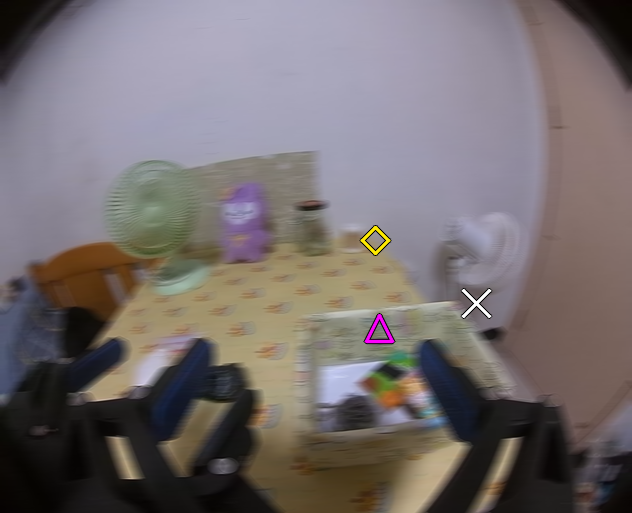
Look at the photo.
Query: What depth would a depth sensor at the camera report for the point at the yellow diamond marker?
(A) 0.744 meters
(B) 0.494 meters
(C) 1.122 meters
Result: A
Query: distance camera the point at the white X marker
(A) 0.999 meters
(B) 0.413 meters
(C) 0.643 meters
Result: A
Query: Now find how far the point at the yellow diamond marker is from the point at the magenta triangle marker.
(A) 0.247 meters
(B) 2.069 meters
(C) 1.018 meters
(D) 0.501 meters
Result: D
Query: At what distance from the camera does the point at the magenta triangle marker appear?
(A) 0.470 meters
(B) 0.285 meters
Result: B
